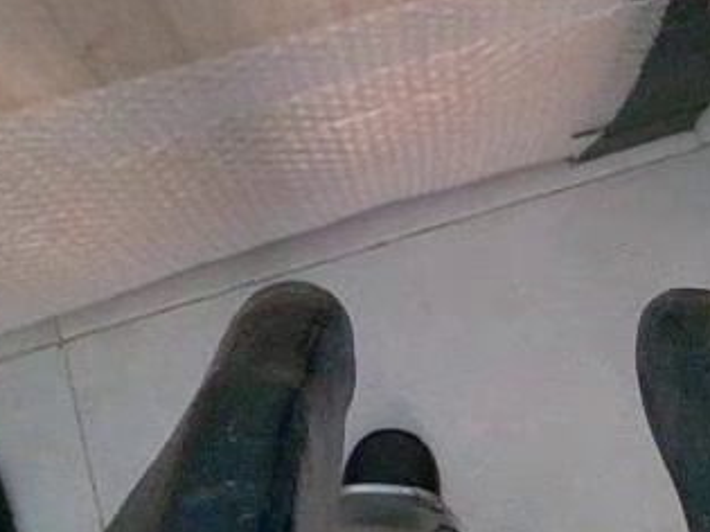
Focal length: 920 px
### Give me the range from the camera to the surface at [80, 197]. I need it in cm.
~49.2 cm

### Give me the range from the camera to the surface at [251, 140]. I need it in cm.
~48.4 cm

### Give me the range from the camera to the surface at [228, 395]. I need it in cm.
~7.3 cm

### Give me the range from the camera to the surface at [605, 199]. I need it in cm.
~66.5 cm

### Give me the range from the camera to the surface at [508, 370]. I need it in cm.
~63.8 cm

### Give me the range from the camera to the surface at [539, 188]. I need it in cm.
~67.1 cm

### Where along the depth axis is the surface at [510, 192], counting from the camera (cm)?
~67.1 cm

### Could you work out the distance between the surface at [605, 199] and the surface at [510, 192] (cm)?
~7.1 cm

